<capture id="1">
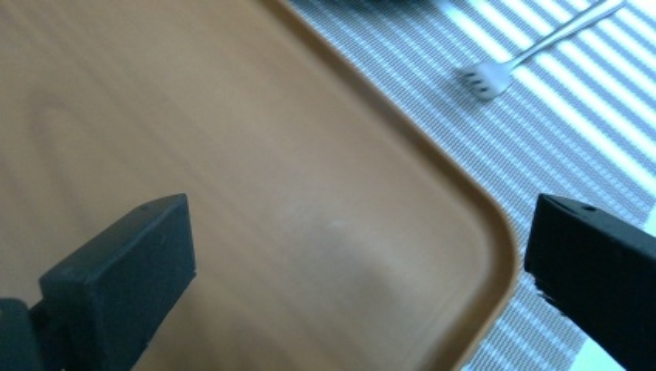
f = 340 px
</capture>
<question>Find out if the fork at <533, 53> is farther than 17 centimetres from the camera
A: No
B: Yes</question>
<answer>B</answer>
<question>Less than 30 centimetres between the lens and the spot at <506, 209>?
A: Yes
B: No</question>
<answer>A</answer>
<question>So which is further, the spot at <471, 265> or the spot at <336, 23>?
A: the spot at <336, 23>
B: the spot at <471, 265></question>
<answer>A</answer>
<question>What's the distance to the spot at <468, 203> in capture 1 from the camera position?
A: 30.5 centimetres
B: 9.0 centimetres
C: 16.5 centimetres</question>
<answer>C</answer>
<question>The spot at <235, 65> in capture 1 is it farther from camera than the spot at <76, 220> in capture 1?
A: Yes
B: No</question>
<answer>A</answer>
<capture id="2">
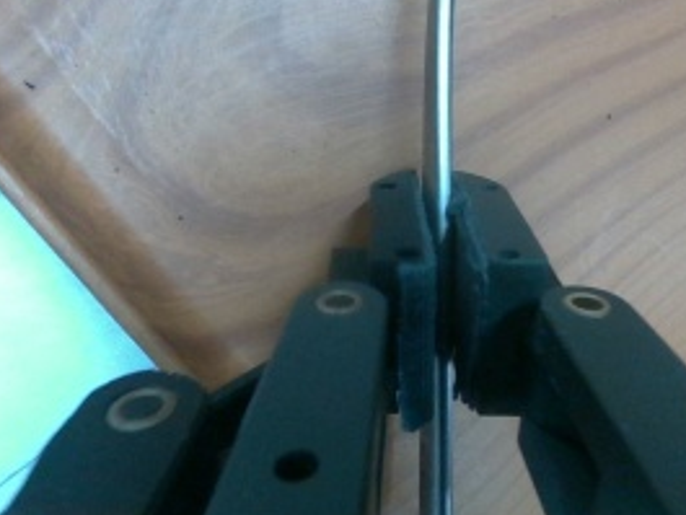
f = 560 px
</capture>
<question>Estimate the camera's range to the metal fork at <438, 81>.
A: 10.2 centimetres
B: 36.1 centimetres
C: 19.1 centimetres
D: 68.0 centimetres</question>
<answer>A</answer>
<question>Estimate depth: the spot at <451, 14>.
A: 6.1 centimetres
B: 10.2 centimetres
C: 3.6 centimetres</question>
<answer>B</answer>
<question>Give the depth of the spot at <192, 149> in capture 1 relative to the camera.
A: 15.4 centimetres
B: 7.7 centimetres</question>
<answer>A</answer>
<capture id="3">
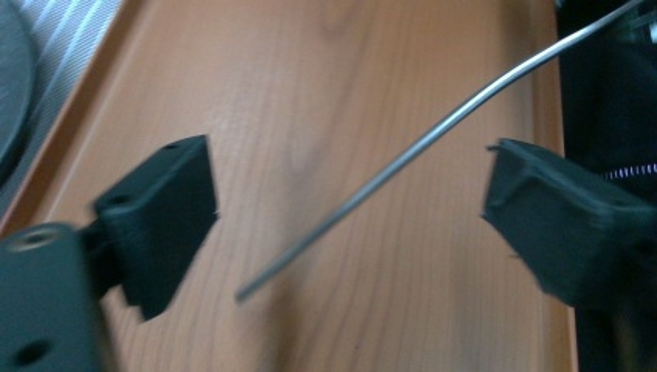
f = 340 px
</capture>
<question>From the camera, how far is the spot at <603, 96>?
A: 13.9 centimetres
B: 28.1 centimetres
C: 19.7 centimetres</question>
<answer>C</answer>
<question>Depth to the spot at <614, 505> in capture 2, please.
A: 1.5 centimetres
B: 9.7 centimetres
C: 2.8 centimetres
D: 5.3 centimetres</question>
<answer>D</answer>
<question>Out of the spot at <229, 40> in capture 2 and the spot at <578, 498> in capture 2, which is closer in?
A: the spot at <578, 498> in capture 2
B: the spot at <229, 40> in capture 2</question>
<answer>A</answer>
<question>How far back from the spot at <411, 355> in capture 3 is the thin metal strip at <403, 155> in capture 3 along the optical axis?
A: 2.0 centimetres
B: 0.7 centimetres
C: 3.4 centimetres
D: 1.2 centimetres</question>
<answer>C</answer>
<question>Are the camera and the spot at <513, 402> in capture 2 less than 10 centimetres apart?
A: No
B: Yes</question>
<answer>B</answer>
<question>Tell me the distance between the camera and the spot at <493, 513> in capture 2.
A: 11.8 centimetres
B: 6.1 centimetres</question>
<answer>A</answer>
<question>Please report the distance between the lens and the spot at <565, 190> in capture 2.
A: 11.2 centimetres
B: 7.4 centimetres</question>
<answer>A</answer>
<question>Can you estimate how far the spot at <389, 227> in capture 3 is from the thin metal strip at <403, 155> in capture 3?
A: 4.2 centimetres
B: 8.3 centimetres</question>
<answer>A</answer>
